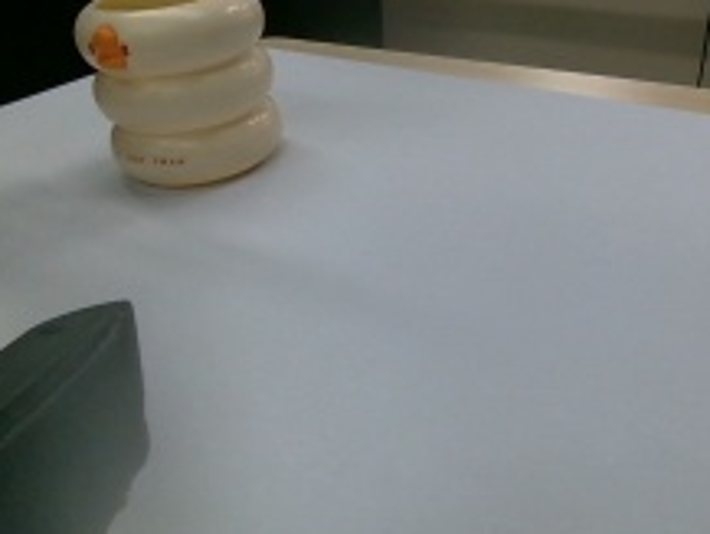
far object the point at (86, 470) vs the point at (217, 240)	the point at (217, 240)
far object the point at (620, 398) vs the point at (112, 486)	the point at (620, 398)
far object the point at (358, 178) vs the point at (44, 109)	the point at (44, 109)
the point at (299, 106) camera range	52 cm
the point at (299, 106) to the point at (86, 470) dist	46 cm
